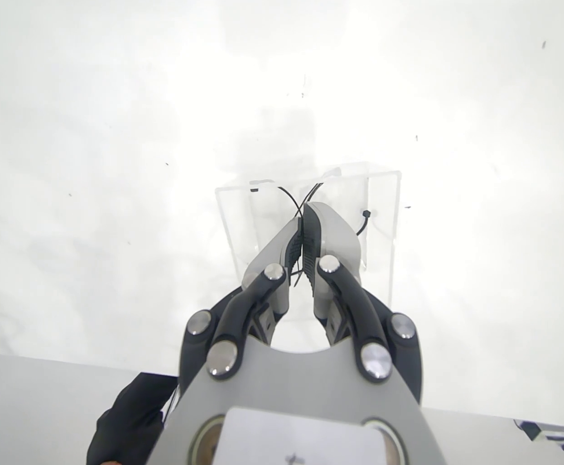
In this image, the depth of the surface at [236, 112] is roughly 0.12 m.
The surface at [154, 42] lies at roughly 0.11 m from the camera.
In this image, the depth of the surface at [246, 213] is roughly 0.15 m.
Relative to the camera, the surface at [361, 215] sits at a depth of 0.14 m.
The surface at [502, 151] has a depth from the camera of 0.11 m.
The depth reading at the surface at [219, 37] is 0.11 m.
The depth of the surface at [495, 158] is 0.12 m.
